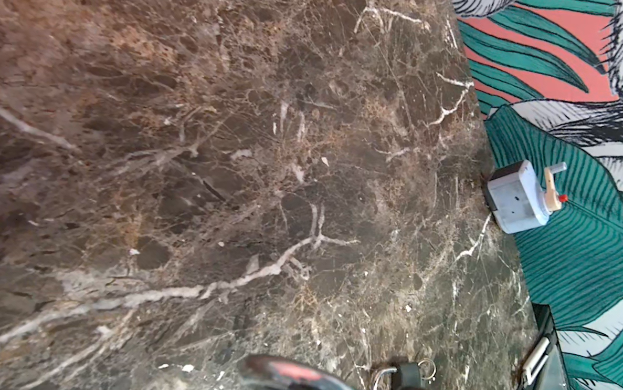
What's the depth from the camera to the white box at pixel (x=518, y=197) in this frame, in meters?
approx. 0.455 meters

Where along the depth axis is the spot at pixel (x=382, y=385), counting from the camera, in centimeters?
approx. 28.8 centimeters

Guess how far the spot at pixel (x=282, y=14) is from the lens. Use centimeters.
approx. 29.3 centimeters

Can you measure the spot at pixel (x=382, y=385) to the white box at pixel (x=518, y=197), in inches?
approx. 12.5 inches

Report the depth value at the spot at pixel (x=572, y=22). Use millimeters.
approx. 482 millimeters

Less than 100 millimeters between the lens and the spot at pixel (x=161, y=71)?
no

